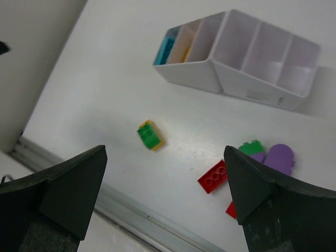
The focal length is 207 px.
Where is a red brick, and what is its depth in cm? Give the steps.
Location: (214, 177)
Endpoints: (209, 169), (221, 185)
Size in the image = √((221 - 209)² + (185 - 169)²) = 20 px
Physical size ≈ 3.4 cm
Depth = focal length · physical size / size in the image = 207 · 3.4 / 20 = 35.2 cm
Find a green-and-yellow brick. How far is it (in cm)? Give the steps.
Location: (150, 134)
Endpoints: (143, 123), (158, 148)
Size in the image = √((158 - 143)² + (148 - 123)²) = 29 px
Physical size ≈ 6.5 cm
Depth = focal length · physical size / size in the image = 207 · 6.5 / 29 = 46.4 cm
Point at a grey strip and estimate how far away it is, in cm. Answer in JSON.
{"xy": [132, 215], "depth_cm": 44.3}
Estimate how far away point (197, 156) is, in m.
0.42
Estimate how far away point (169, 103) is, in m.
0.48
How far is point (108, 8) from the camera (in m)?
0.65
